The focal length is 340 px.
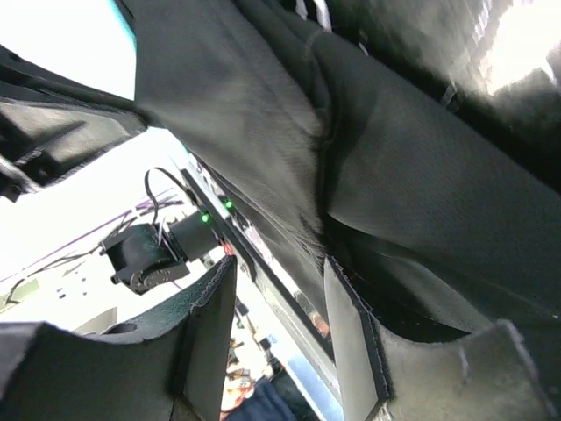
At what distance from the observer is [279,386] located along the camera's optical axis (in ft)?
3.482

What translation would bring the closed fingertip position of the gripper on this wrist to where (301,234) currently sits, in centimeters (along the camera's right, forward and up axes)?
(1.0, 1.0, 1.0)

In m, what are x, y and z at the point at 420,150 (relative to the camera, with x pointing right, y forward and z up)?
(0.037, 0.092, 0.017)

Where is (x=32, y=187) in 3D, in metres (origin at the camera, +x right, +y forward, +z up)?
(-0.162, 0.219, 0.017)

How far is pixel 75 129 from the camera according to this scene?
0.697 feet

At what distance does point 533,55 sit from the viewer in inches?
2.58

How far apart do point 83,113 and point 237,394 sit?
102.4cm

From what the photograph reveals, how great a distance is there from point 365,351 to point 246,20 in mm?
120

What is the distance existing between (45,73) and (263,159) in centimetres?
16.8

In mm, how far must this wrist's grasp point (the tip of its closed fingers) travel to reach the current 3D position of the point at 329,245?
22

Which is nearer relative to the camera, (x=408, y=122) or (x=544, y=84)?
(x=544, y=84)

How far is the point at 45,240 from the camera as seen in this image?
75.0 centimetres

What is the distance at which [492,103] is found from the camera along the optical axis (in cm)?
7.7

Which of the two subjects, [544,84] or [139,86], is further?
[139,86]

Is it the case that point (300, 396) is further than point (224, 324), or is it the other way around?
point (300, 396)

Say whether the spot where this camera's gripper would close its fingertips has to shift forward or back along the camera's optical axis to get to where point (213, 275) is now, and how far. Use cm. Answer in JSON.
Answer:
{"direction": "back", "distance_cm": 3.6}

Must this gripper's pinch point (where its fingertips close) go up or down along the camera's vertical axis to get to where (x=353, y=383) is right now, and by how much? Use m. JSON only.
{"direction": "down", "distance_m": 0.026}

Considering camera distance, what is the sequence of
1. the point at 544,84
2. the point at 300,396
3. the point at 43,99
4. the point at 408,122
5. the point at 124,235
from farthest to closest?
the point at 300,396, the point at 124,235, the point at 43,99, the point at 408,122, the point at 544,84

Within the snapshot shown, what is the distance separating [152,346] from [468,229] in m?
0.079

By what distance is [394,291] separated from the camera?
5.52 inches

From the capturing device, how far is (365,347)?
7.7 cm

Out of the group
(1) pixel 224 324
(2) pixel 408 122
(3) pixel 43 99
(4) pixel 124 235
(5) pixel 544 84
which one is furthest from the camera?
(4) pixel 124 235

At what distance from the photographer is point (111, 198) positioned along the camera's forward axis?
2.517 feet

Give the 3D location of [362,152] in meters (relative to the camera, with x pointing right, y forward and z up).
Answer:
(0.025, 0.112, 0.020)

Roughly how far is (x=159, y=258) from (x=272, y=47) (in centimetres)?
36.9

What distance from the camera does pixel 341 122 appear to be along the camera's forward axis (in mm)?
115

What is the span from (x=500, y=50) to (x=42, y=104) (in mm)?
224
